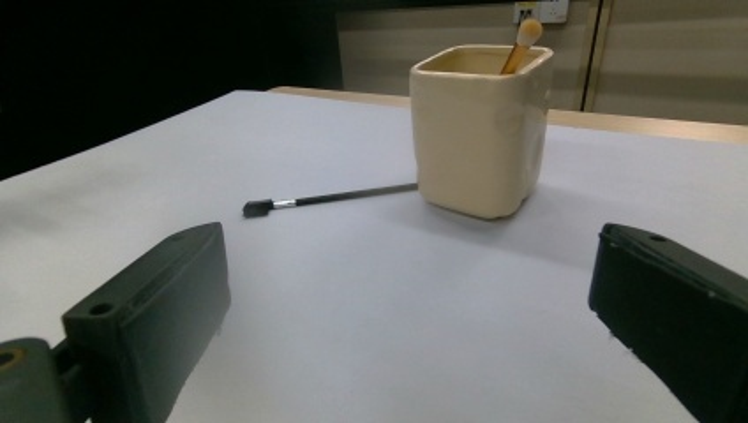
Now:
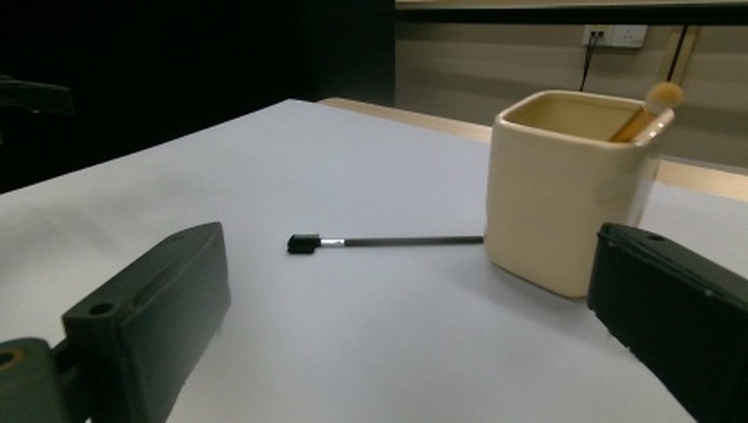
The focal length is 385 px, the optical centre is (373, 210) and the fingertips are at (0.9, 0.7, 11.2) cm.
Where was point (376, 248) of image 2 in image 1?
[325, 204]
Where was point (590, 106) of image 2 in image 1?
[492, 56]
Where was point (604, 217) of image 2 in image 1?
[504, 143]
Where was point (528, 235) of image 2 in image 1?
[450, 169]
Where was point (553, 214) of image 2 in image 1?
[465, 145]
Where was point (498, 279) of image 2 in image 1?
[433, 214]
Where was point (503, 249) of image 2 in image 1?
[433, 187]
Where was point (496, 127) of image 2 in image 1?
[412, 77]
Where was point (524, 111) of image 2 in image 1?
[438, 64]
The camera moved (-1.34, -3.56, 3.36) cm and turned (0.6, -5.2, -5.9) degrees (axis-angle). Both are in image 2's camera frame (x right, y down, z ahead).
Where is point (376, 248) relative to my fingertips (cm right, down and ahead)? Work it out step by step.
Match in image 1: (325, 204)
Lens distortion: small
Without the rotation = (325, 204) rotated by (-0.6, 5.2, 5.9) degrees = (361, 205)
Disparity in y = 205 - 248 = -43 px
Pixels from centre = 205 - 210 = -5 px
Depth = (focal length × move down - pixels from centre × move ahead) / disparity = (385 × (-3.56) - (-5) × 3.36) / (-43) = (-1370.6 - (-16.8)) / (-43) = -1353.8 / (-43) = 31.5 cm
Right of the camera = (x - centre x) × depth / focal length = (376 - 373) × 31.5 / 385 = 0.2 cm
Down from the camera = (y - centre y) × depth / focal length = (248 - 210) × 31.5 / 385 = 3.1 cm
From the fingertips = (right, down, depth) - fingertips = (0.2, 3.1, 31.5) - (0.9, 0.7, 11.2) = (-0.7, 2.4, 20.3) cm
Between the fingers? no
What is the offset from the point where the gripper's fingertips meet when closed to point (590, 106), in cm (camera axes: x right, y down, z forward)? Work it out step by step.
Match in image 1: (492, 56)
Lens distortion: small
Without the rotation = (492, 56) rotated by (-0.6, 5.2, 5.9) degrees = (547, 71)
Disparity in x = 547 - 590 = -43 px
Pixels from centre = 547 - 373 = 174 px
Depth = (focal length × move right - pixels from centre × move ahead) / disparity = (385 × (-1.34) - 174 × 3.36) / (-43) = (-515.9 - 584.64) / (-43) = -1100.54 / (-43) = 25.6 cm
Right of the camera ≈ 14.6 cm
Down from the camera ≈ -7.0 cm
From the fingertips = (right, down, depth) - fingertips = (14.6, -7.0, 25.6) - (0.9, 0.7, 11.2) = (13.7, -7.7, 14.4) cm
Between the fingers? no
